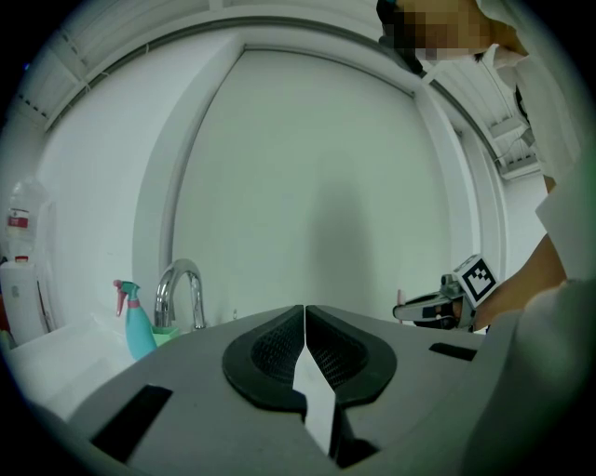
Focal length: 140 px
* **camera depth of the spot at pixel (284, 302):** 48 centimeters
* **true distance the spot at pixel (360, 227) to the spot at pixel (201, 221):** 61 centimeters
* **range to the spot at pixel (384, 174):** 59 centimeters
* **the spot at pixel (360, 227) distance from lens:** 55 centimeters
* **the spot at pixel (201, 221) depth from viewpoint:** 45 centimeters
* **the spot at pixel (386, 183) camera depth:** 59 centimeters
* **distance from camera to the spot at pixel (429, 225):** 64 centimeters
